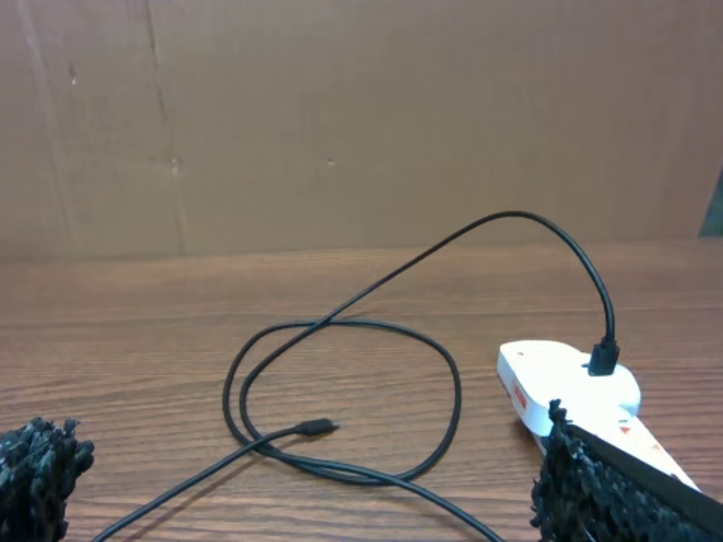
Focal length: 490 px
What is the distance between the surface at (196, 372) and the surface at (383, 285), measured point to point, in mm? About 227 mm.
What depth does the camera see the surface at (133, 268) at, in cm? About 58.9 cm.
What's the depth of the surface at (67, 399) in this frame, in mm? About 370 mm.
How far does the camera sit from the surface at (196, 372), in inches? About 15.9 in.
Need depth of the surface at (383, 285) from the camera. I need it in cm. About 54.5 cm.
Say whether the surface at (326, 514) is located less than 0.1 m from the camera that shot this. No.
